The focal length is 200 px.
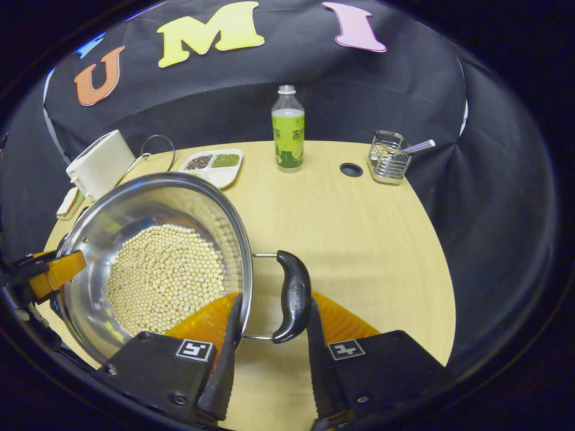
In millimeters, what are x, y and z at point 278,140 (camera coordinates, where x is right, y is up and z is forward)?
(-16, 174, 369)

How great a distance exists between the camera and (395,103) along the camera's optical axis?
19.01 inches

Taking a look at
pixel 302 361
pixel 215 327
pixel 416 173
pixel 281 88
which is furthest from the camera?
pixel 416 173

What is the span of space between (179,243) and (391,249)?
0.322 meters

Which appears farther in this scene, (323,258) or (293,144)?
(293,144)

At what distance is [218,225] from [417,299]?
0.308m

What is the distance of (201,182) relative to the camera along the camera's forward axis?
17.3 centimetres

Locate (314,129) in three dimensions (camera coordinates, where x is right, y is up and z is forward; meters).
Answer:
(0.102, 0.344, 0.613)

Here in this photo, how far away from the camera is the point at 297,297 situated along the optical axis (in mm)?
114

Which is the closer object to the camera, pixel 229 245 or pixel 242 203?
pixel 229 245

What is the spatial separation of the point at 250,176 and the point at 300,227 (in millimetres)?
189

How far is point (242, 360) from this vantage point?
0.576ft

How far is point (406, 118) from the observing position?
0.517 meters

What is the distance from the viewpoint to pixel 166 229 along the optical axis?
22.4 cm

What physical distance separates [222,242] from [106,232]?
0.620 feet

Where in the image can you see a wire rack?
[387, 164]

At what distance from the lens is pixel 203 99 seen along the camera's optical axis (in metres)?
0.485

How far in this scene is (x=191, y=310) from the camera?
0.531 ft
